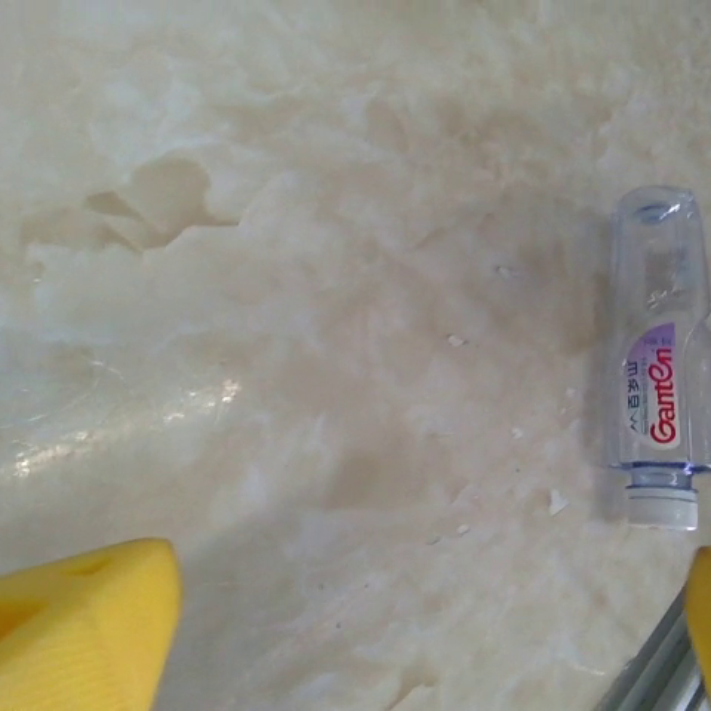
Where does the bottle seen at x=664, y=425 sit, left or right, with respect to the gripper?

right

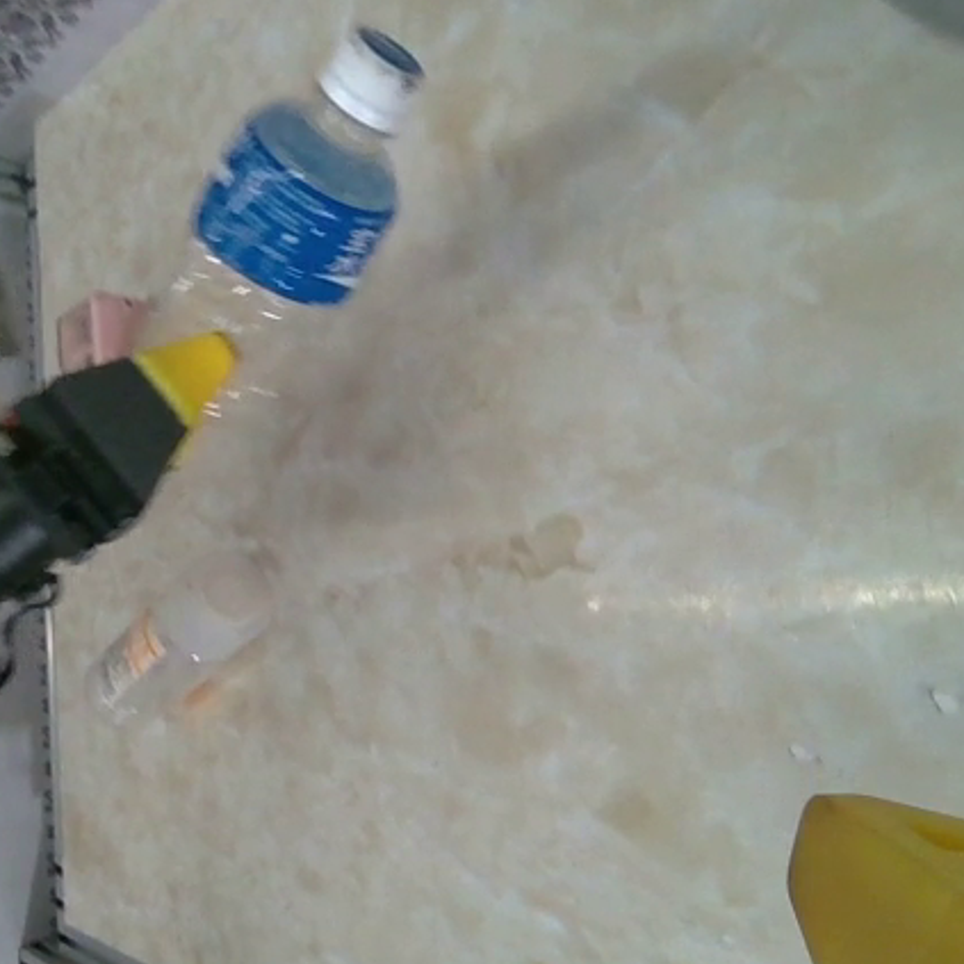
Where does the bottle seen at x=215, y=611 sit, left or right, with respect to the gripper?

left

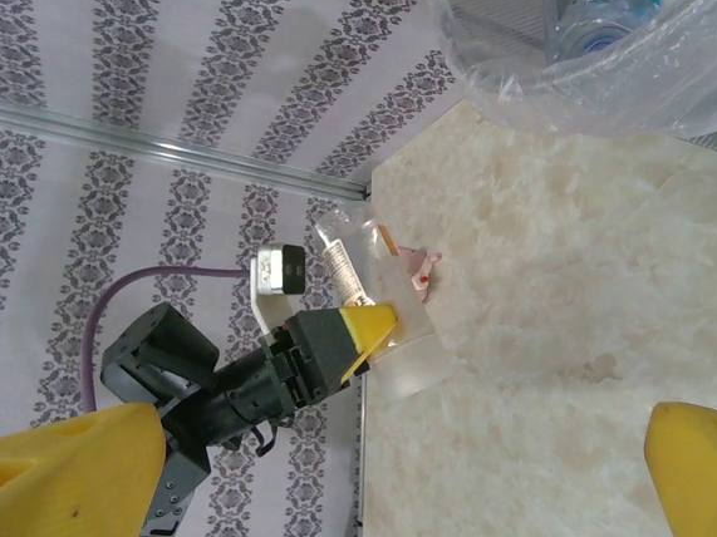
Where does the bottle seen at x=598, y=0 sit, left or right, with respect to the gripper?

right

